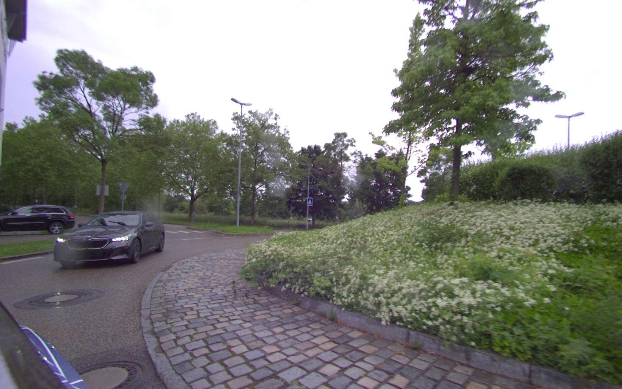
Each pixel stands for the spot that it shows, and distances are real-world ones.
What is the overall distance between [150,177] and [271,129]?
27588mm

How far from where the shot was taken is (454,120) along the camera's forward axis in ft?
23.4

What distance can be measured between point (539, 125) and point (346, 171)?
2076cm

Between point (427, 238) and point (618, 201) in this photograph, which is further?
point (618, 201)

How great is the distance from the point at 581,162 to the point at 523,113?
10.9ft

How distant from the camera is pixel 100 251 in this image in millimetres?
8903

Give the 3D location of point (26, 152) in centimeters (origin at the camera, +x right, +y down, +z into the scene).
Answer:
(-3382, -479, 3905)

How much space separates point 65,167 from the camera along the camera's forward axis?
46.3 m

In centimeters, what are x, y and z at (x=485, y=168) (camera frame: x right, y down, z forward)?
(633, -86, 1144)

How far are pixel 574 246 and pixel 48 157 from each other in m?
52.8

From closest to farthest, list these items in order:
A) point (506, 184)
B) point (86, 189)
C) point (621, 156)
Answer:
point (621, 156) < point (506, 184) < point (86, 189)

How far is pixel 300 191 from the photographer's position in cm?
3908

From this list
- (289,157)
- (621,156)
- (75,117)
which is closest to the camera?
(621,156)

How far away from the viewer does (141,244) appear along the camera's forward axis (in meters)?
9.77

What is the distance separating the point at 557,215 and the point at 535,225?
21.2 inches

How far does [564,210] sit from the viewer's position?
20.7 ft

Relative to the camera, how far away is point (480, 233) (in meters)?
5.44

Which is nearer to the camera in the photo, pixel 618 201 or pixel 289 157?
pixel 618 201

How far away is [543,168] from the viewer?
7634mm

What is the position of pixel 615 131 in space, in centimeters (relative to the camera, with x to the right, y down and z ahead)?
(759, -148, 793)

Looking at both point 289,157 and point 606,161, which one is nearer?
point 606,161

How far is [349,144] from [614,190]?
2188 cm

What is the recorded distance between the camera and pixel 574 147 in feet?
36.3
